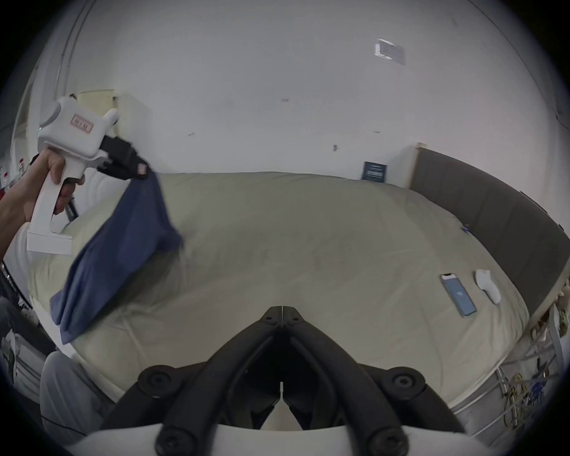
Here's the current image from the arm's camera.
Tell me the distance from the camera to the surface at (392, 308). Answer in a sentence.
The camera sees the surface at (392, 308) at a depth of 28.8 cm.

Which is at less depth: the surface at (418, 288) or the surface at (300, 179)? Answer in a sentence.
Looking at the surface at (418, 288) and the surface at (300, 179), what sits nearer the lens is the surface at (418, 288).

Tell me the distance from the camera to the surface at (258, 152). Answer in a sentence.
The distance between the camera and the surface at (258, 152) comes out to 107.8 cm.

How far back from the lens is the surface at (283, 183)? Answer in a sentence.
The camera is separated from the surface at (283, 183) by 86.0 cm.

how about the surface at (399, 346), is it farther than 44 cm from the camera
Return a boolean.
False

